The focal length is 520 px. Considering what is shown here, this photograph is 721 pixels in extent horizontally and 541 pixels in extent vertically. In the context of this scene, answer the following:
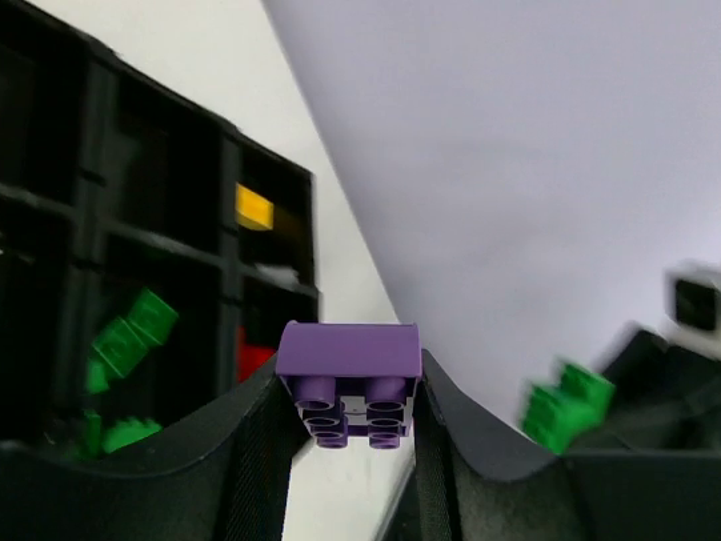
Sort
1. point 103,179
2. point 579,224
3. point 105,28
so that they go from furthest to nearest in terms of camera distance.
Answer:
point 579,224 > point 105,28 > point 103,179

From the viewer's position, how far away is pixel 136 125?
0.48 meters

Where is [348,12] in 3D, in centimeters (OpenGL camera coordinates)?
(-1.5, 33.9, -69.7)

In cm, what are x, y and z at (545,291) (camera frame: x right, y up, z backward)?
(27.7, -3.1, -76.9)

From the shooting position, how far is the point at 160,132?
0.50 meters

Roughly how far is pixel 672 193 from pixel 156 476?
735 mm

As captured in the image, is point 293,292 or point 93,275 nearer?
point 93,275

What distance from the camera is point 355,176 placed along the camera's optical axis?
2.613ft

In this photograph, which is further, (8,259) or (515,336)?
(515,336)

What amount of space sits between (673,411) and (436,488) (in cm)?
28.4

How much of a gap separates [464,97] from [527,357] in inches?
16.43

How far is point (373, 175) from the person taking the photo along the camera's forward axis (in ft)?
2.58

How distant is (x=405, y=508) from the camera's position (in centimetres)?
71.0

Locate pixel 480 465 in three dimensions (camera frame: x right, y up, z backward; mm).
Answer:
(16, -25, -66)

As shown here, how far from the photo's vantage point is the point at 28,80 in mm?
404

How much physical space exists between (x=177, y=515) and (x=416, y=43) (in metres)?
0.71

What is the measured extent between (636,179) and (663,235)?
0.281 ft

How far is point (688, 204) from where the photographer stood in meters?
0.65

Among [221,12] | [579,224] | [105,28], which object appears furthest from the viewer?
[579,224]

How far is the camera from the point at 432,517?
0.275 feet

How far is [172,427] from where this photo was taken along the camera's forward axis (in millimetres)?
89

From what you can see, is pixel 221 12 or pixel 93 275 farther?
pixel 221 12

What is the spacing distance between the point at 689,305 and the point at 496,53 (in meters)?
0.42
